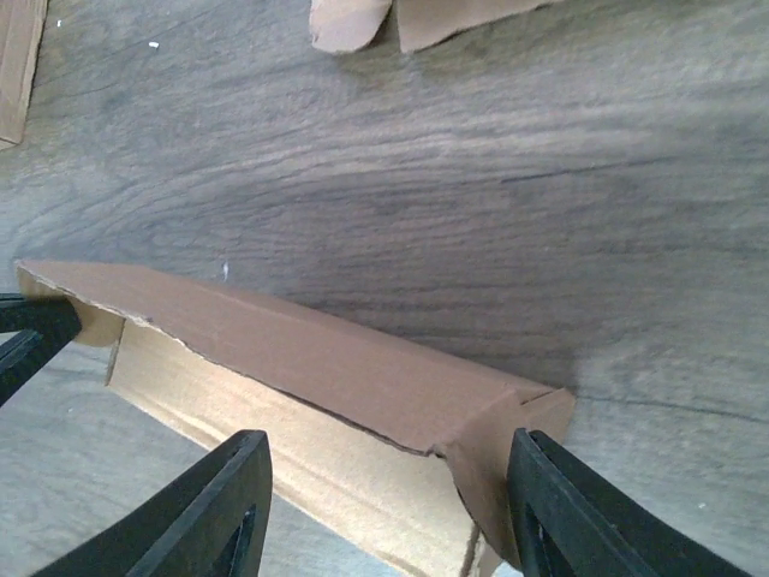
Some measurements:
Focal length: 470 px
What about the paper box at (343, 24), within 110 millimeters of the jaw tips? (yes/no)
no
